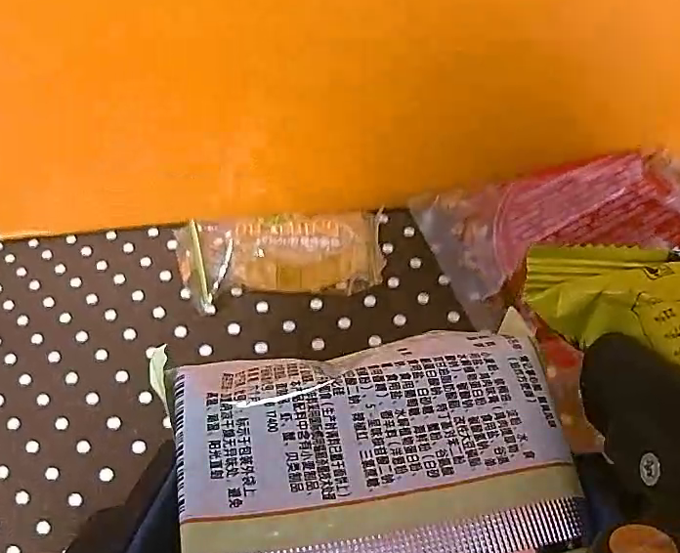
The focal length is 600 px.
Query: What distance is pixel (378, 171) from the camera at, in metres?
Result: 0.207 m
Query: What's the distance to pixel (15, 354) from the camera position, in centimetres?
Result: 17.6 cm
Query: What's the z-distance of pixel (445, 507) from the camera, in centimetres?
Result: 8.9 cm
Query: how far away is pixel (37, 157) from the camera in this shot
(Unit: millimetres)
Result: 187 mm
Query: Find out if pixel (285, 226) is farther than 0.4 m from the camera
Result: no
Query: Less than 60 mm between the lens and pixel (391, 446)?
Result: no
